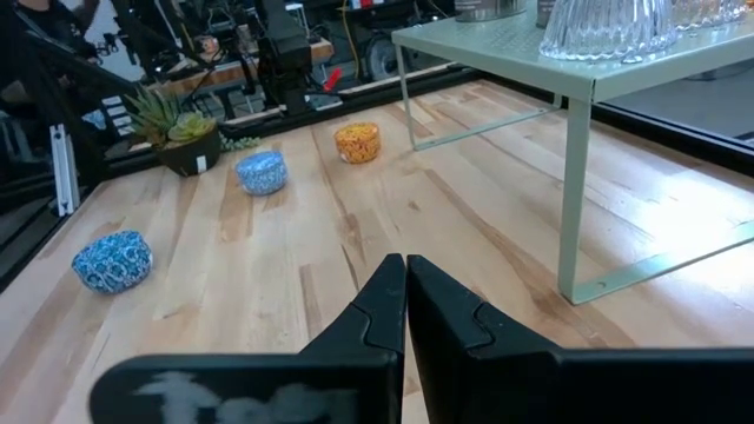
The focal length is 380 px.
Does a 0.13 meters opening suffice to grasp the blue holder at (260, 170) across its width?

Yes

